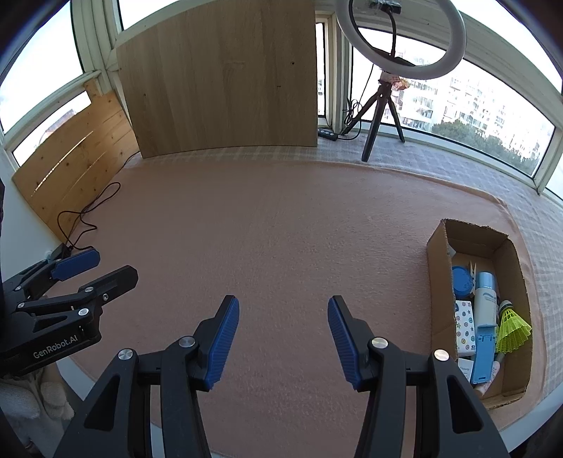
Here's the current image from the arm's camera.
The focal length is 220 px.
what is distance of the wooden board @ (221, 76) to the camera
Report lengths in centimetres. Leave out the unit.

37.3

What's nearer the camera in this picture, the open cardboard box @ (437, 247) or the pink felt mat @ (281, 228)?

open cardboard box

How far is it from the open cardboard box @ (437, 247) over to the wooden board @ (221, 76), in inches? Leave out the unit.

21.2

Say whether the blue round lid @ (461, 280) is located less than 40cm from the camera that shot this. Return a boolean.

True

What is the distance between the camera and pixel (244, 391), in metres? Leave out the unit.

0.208

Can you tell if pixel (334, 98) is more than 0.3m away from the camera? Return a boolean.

True

